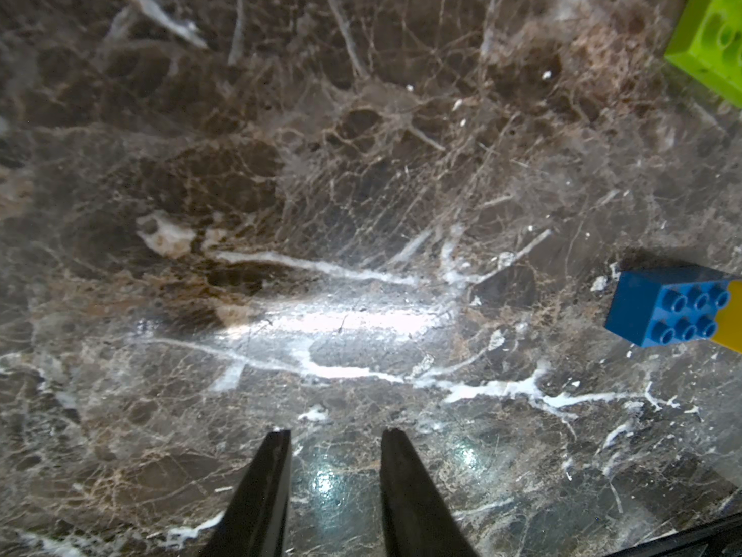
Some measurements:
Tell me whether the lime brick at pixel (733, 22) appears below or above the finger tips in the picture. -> above
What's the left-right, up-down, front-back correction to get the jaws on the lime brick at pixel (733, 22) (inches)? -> right 6.4, up 4.1, forward 3.9
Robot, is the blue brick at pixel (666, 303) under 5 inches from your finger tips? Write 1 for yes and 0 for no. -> 0
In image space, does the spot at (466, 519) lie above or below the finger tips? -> below
